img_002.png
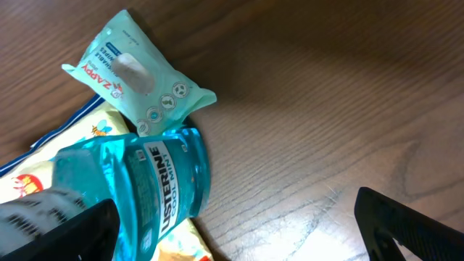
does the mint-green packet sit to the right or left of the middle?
left
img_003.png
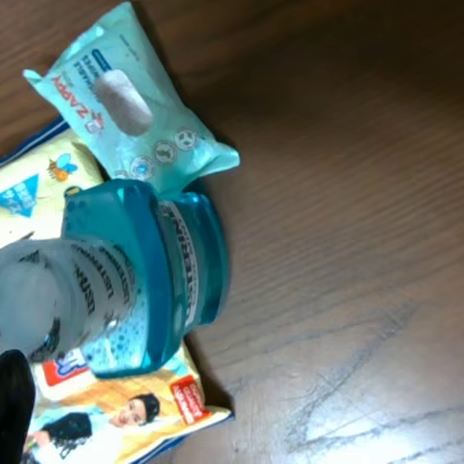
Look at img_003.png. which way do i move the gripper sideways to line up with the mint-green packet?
left
